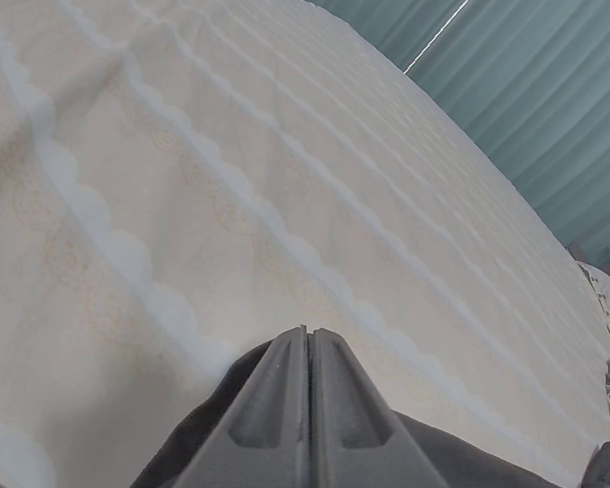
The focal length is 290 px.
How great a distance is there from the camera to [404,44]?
1.142 meters

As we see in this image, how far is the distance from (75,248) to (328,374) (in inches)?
4.06

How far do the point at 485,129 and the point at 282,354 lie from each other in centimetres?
152.5

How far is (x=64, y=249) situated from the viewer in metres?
0.094

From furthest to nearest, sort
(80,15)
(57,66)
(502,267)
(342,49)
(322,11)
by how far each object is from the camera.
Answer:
(322,11) > (342,49) > (502,267) > (80,15) > (57,66)

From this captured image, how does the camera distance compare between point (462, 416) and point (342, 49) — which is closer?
point (462, 416)

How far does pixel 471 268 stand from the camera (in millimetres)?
285

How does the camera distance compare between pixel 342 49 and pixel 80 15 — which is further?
pixel 342 49

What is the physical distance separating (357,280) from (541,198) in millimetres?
1597

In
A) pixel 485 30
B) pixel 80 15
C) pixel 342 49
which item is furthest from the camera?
pixel 485 30

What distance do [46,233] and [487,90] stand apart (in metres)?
1.556

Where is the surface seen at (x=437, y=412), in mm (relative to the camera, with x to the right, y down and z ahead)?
(79, 105, 159)

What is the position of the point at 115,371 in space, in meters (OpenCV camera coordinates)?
(-0.065, 0.047, 0.088)

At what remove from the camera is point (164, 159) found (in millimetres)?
142

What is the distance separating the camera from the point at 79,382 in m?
0.079

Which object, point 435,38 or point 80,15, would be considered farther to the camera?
point 435,38

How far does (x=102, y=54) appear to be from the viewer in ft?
0.473

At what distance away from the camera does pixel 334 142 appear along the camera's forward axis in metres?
0.260

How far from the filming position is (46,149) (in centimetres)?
10.2

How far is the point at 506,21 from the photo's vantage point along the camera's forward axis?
88.1 cm

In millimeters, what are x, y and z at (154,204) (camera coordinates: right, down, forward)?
(-71, -17, 127)

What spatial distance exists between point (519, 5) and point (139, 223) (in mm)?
1617

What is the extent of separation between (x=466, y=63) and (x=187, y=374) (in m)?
1.530
